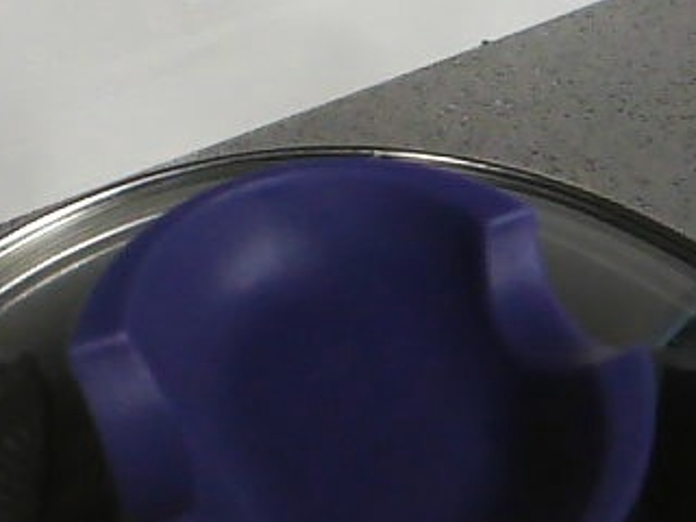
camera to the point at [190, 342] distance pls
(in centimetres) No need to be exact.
12

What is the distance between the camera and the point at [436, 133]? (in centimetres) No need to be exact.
45

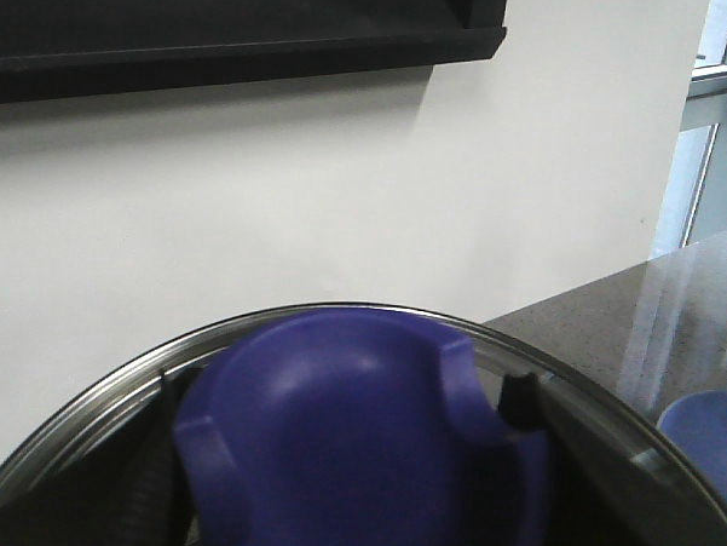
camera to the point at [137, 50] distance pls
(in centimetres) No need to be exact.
31

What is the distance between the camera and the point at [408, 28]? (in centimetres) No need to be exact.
40

